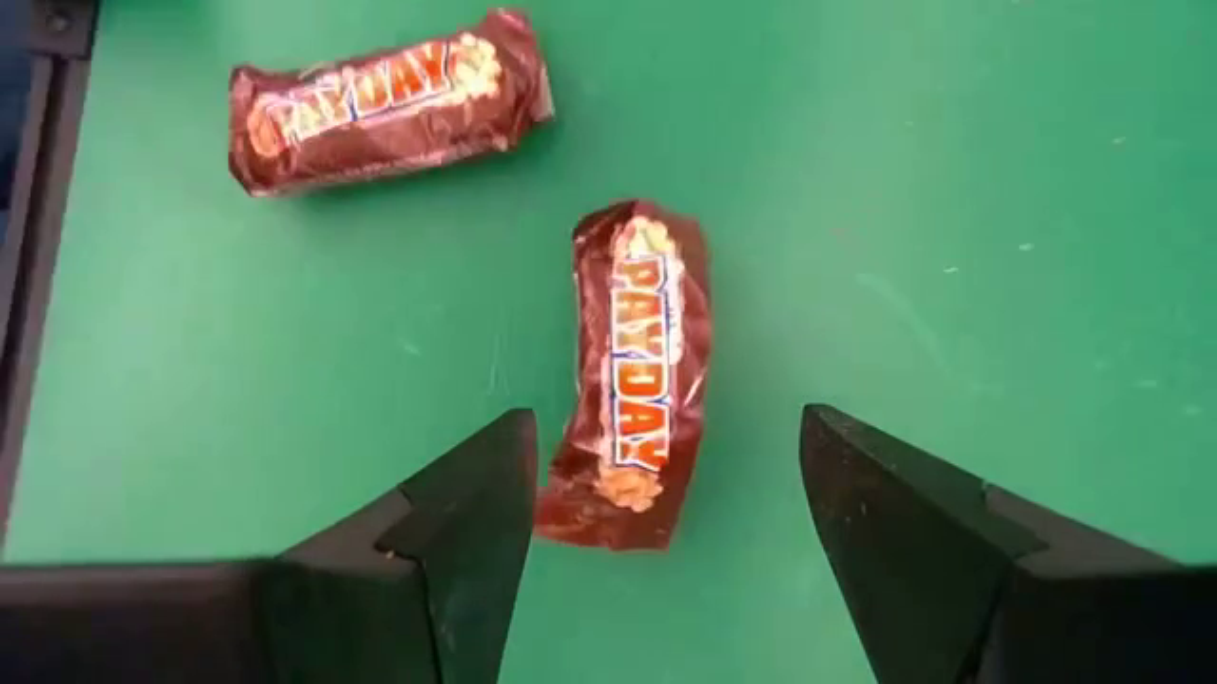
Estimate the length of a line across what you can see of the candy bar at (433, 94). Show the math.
Physical size ≈ 9.5 cm
Opposite edges: (230, 139), (544, 71)
Size in the image = sqrt((544 - 230)^2 + (139 - 71)^2) = 321 px
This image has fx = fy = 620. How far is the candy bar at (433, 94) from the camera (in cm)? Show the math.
Distance from the camera = focal length * physical size / size in the image = 620 * 9.5 / 321 = 18.3 cm
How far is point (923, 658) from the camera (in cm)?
7.2
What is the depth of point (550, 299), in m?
0.187
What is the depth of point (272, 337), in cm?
19.3
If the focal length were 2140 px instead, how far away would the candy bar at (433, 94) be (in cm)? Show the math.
Distance from the camera = focal length * physical size / size in the image = 2140 * 9.5 / 321 = 63.3 cm
